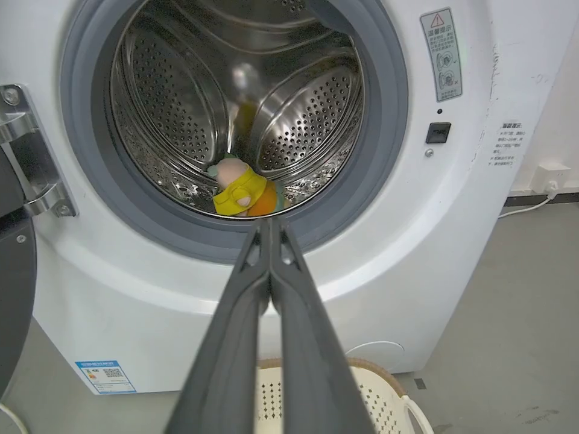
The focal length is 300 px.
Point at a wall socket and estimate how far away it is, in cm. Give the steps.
Location: (552, 170)
Edge pixels: (543, 193), (556, 163)
Apparent size = sqrt((556 - 543)^2 + (193 - 163)^2) = 33 px
True size ≈ 10.8 cm
Depth = focal length * true size / apparent size = 300 * 10.8 / 33 = 98.2 cm
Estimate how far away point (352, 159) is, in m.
0.37
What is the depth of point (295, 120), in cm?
55.8
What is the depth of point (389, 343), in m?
0.48
